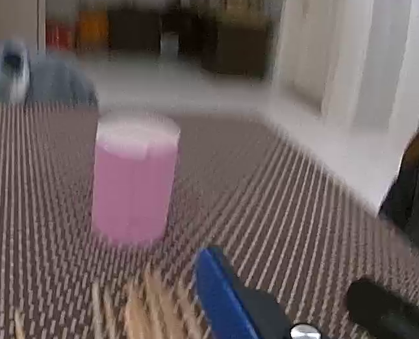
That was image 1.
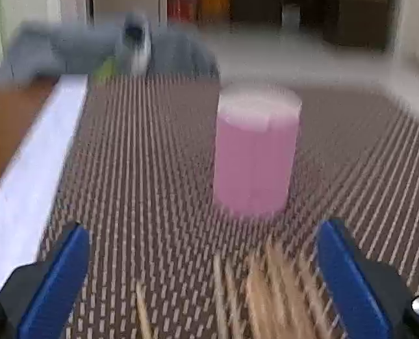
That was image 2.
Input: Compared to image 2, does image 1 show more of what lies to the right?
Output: yes
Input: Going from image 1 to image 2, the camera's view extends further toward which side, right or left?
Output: left
